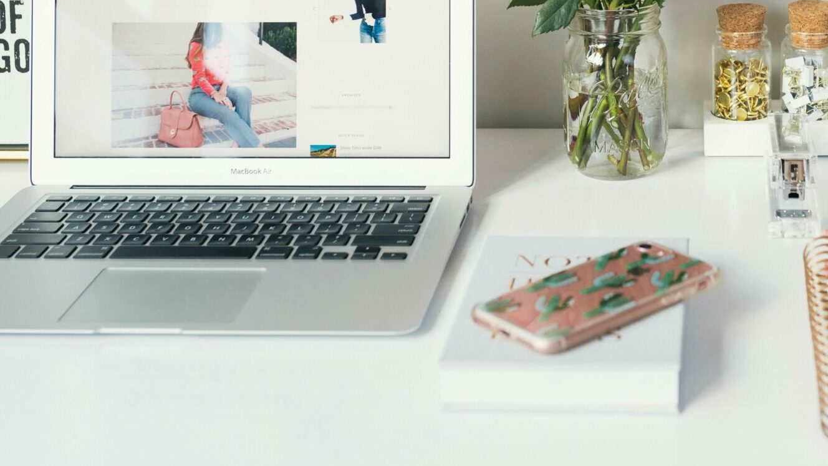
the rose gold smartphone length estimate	0.156 meters.
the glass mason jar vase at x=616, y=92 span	0.136 meters.
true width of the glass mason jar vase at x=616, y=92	0.083 meters.
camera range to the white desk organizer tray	1.360 meters.
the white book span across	0.141 meters.
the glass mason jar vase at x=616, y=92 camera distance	1.313 meters.
